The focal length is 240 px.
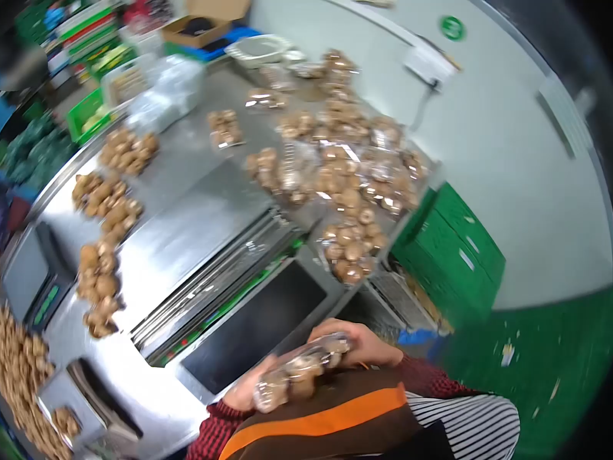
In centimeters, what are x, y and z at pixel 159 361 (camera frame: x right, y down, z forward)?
(-32.3, 30.6, 39.3)

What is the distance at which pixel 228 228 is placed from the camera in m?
0.52

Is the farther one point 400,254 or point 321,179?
point 400,254

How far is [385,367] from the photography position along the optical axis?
33.7 cm

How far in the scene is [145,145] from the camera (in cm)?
64.5

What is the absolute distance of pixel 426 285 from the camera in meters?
0.97

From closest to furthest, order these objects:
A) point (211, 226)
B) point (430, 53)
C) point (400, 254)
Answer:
point (211, 226), point (430, 53), point (400, 254)

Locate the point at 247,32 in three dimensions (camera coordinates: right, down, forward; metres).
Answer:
(-0.285, -1.074, 0.910)

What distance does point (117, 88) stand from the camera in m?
1.04

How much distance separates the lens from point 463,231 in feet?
2.99

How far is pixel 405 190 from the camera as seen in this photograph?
30.09 inches

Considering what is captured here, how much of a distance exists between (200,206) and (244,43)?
2.925 feet

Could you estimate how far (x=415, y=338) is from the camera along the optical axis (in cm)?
143.2

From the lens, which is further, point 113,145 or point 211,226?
point 113,145

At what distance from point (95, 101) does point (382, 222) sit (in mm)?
2854

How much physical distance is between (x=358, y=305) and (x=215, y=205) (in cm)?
126.3

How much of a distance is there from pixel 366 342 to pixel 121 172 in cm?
85.5

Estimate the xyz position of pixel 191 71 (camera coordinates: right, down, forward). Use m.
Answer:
(-0.381, -0.548, 0.597)

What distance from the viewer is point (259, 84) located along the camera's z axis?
2.903ft

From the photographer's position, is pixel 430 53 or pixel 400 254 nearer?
pixel 430 53

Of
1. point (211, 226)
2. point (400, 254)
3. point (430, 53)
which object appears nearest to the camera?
point (211, 226)

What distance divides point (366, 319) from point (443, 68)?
1470 millimetres

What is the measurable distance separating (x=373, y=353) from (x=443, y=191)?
0.88 m
